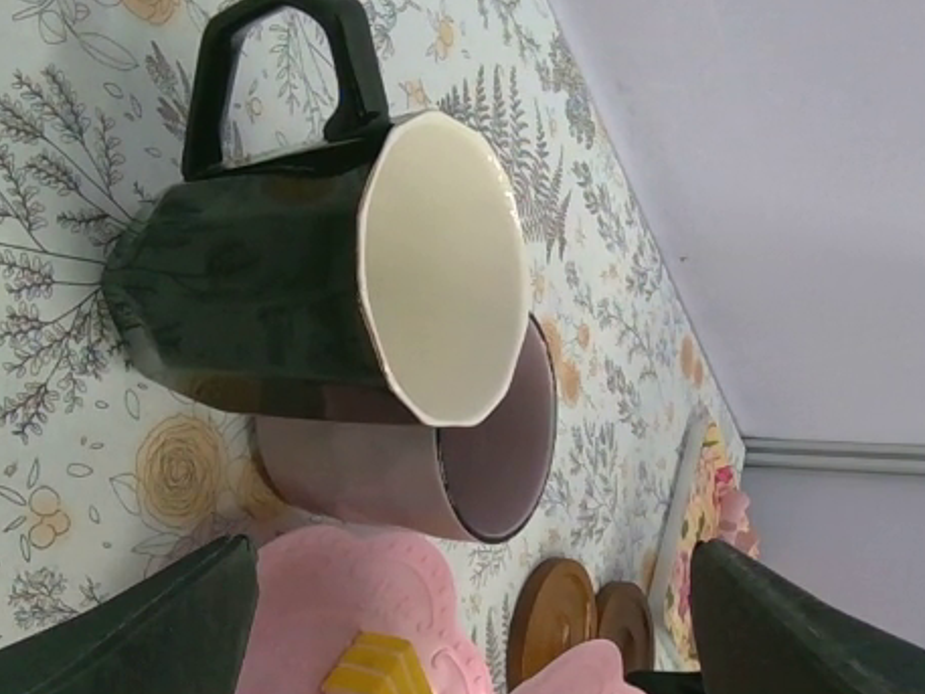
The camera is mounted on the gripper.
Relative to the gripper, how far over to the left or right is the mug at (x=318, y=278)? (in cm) left by 3.7
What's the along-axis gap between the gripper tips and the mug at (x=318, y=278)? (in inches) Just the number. 3.1
